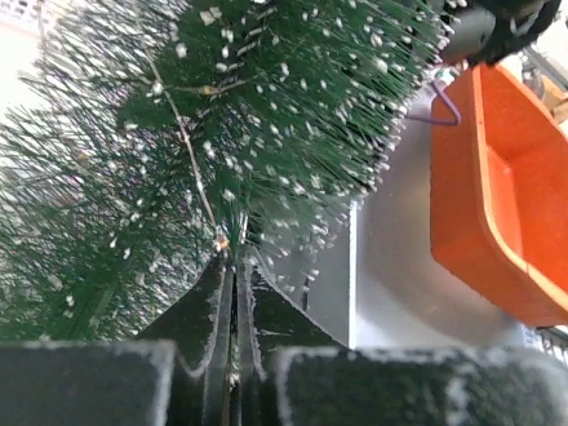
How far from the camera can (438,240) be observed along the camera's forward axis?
2.153 feet

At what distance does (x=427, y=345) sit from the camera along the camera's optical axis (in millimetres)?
604

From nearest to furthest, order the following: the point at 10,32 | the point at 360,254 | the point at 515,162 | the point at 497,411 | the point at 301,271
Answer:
the point at 497,411 → the point at 10,32 → the point at 301,271 → the point at 360,254 → the point at 515,162

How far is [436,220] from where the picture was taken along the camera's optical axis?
0.67 meters

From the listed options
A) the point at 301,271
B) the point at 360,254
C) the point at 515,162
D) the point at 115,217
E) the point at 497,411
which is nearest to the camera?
the point at 497,411

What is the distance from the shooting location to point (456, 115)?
705 mm

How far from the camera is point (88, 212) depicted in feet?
0.56

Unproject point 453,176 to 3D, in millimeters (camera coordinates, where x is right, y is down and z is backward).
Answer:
(217, -48, -668)

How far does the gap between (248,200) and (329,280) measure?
1.233ft

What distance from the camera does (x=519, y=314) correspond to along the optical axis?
69.6cm

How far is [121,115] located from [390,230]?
51.5cm

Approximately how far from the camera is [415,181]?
0.72 m

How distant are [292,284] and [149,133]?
351 mm

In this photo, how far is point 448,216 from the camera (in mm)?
650

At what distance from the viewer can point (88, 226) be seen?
17.0cm

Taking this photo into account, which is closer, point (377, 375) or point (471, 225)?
point (377, 375)

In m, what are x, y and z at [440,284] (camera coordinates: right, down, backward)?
(0.200, 0.091, -0.668)

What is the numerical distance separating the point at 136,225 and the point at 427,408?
0.488ft

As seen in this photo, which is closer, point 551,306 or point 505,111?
point 551,306

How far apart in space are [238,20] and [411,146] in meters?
0.63

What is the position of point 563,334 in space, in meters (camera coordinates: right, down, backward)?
(0.414, 0.181, -0.788)

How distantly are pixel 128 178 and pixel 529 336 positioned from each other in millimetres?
750

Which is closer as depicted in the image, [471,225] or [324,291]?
[324,291]
